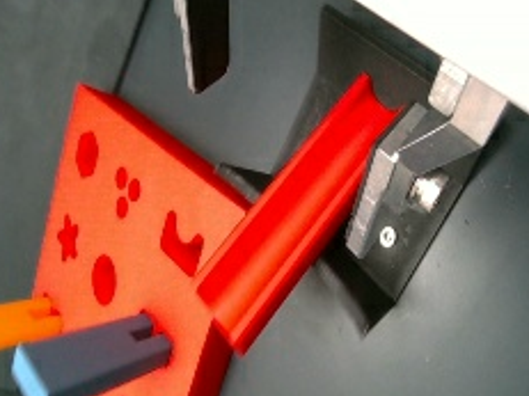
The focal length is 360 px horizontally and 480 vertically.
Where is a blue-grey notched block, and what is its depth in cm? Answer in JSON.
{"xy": [53, 374], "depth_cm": 21.7}
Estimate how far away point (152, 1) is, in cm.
37.8
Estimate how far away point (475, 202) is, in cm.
22.3
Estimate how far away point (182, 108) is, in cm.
35.3
